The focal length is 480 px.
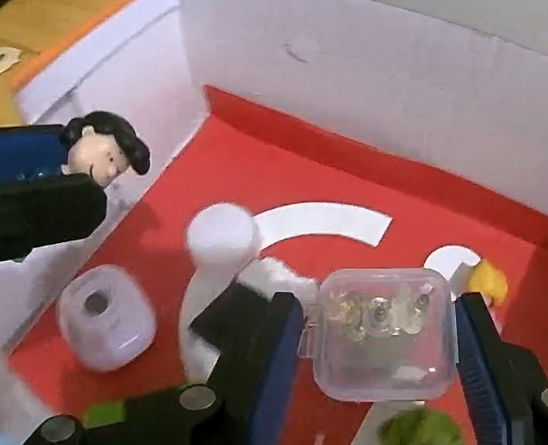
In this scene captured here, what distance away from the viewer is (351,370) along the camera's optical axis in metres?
0.109

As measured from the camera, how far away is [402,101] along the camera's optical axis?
8.40 inches

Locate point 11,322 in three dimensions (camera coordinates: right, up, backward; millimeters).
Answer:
(-142, -54, -225)

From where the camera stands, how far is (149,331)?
0.704 feet

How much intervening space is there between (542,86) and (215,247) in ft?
0.557

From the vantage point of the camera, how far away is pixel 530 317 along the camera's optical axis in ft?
0.673

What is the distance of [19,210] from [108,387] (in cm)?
13.7

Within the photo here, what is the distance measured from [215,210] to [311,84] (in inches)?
3.24

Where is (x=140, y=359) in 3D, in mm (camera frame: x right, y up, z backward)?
(-67, -66, -222)

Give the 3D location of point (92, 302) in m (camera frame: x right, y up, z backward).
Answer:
(-0.087, -0.038, -0.214)

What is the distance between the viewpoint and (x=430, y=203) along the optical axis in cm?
24.6

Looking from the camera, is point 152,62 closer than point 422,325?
No

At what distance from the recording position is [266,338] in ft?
0.330

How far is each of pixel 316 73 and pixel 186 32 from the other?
8.3 cm

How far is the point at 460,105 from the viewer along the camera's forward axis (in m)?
0.196

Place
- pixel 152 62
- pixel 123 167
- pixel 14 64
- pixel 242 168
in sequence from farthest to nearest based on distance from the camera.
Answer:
1. pixel 14 64
2. pixel 242 168
3. pixel 152 62
4. pixel 123 167

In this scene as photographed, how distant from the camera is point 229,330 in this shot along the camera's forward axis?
20.5cm

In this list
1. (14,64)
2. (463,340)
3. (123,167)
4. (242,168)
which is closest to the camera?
(463,340)

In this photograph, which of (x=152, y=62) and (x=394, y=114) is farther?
(x=152, y=62)

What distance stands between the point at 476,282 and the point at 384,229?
0.061 m

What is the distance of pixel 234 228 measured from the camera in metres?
0.244

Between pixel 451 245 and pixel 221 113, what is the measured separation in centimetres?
16.0

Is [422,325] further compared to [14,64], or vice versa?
[14,64]
